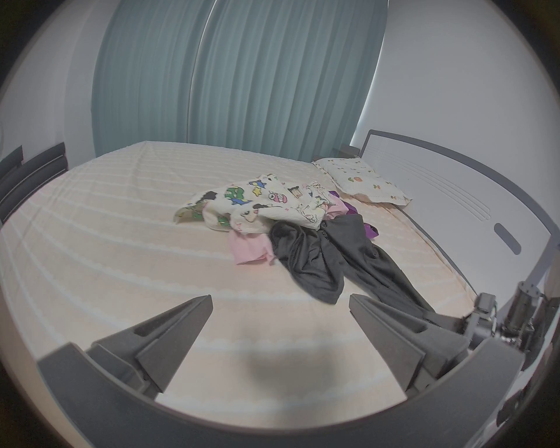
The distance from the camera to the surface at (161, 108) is 1.060 m.
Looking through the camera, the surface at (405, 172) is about 0.721 m away.
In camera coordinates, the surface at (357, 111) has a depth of 1.221 m.
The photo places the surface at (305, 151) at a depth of 1.509 m.
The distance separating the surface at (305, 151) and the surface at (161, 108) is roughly 1.609 m.
